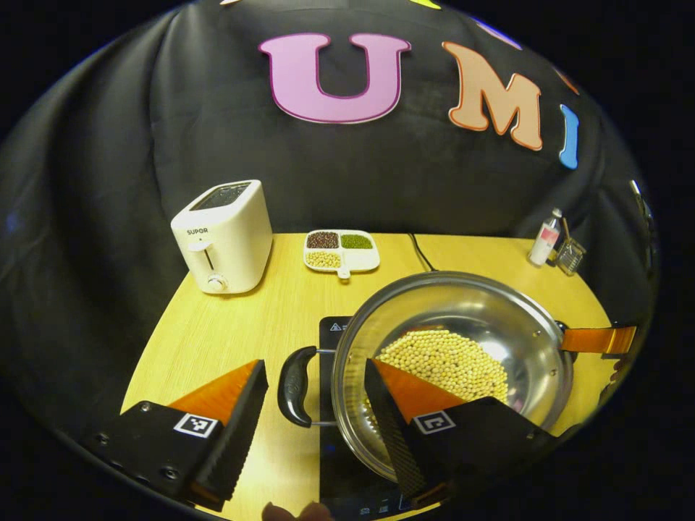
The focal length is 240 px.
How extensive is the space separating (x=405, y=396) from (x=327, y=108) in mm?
498

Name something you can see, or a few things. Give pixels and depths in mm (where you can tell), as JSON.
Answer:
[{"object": "black induction cooktop", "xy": [336, 334]}, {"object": "white toaster", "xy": [224, 234], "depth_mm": 273}]

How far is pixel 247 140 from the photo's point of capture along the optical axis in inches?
15.25

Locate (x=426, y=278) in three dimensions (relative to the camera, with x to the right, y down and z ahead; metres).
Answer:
(0.078, 0.019, 0.218)

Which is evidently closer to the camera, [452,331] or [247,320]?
[452,331]

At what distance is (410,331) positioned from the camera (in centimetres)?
22.6

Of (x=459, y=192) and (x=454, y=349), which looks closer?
(x=454, y=349)

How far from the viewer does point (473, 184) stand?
1.615 ft

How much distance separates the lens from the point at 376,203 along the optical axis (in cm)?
52.3

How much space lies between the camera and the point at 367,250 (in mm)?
482

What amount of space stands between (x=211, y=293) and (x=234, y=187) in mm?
239

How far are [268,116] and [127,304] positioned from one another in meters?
0.58

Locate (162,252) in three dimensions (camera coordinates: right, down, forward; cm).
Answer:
(-45.6, -2.7, 44.1)

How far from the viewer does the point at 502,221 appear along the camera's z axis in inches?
22.84

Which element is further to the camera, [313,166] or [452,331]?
[313,166]

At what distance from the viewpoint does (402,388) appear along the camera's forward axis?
0.10 m

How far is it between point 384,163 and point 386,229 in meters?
0.19

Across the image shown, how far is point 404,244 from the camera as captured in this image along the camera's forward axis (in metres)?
0.54
